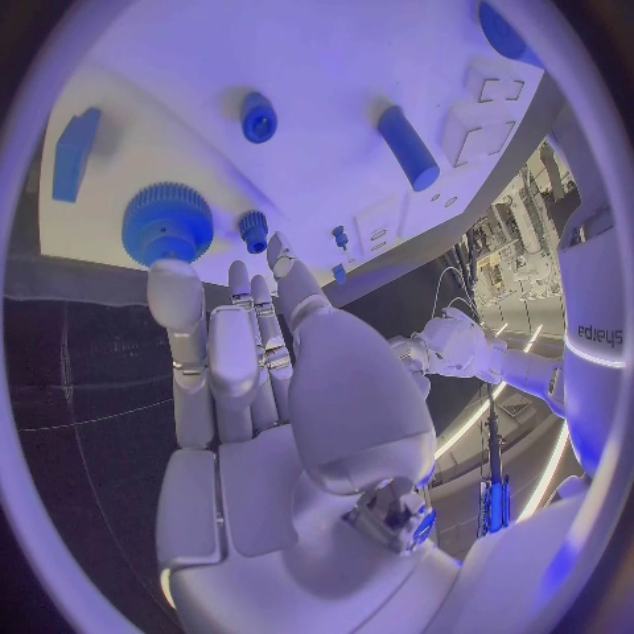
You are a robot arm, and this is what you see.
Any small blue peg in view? Yes
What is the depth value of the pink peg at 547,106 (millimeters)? Not in the image
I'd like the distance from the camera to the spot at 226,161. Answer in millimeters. 77 mm
